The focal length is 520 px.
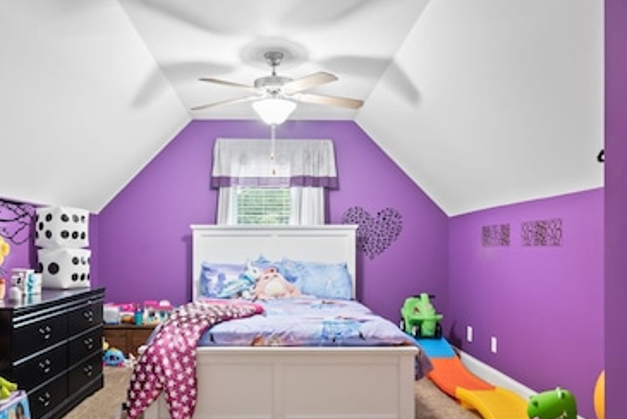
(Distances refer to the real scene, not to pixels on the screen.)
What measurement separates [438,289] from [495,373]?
1491 mm

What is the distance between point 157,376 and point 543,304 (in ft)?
8.48

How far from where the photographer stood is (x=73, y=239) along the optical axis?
160 inches

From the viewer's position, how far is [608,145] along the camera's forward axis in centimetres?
181

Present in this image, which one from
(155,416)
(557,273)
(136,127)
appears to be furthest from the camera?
(136,127)

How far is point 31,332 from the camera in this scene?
2865 mm

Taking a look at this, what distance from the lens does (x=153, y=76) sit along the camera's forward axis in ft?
13.6

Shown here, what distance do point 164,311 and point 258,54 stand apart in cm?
272

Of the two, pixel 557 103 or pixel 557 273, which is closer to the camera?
pixel 557 103

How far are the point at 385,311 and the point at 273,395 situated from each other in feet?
8.89

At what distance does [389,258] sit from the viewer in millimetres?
5598

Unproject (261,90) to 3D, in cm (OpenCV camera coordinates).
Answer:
(-38, -85, 379)

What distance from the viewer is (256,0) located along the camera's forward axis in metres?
3.12

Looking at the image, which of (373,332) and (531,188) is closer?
(373,332)

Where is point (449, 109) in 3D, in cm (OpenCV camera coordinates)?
(99, -73, 399)

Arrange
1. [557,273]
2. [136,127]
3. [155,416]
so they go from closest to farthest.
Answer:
[155,416] → [557,273] → [136,127]

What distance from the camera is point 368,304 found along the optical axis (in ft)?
18.2

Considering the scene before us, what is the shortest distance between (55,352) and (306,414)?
1.67m

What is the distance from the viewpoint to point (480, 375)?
4.52 m

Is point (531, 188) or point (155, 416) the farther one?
point (531, 188)

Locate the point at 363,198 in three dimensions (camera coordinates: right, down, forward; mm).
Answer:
(529, -103, 5694)

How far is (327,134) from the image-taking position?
5.75 metres

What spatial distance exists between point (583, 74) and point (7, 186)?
3.42 metres
